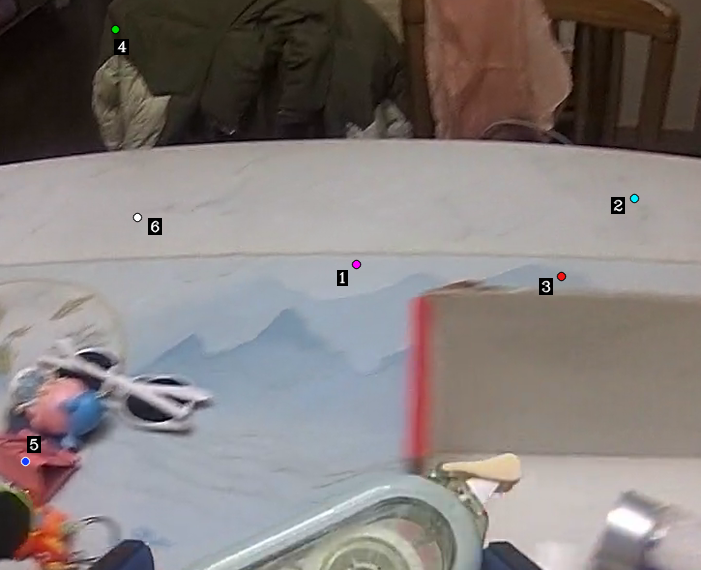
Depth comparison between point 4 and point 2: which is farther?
point 4

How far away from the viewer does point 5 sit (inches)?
14.3

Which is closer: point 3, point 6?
point 3

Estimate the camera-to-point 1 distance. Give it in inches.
20.7

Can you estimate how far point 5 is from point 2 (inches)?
19.8

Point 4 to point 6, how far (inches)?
32.0

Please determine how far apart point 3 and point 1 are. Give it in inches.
5.8

